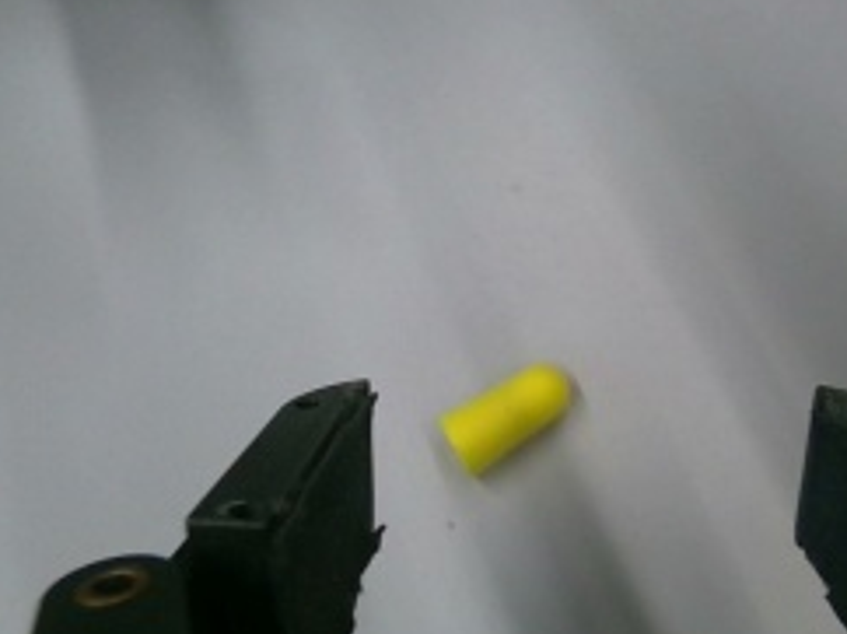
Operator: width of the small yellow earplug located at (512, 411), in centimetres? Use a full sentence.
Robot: Measured across, the small yellow earplug located at (512, 411) comes to 1.1 centimetres.
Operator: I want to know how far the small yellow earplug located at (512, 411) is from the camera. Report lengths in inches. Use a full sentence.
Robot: The range from the camera to the small yellow earplug located at (512, 411) is 5.4 inches.
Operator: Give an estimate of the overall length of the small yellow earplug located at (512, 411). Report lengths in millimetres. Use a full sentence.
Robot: The overall length of the small yellow earplug located at (512, 411) works out to 24 millimetres.
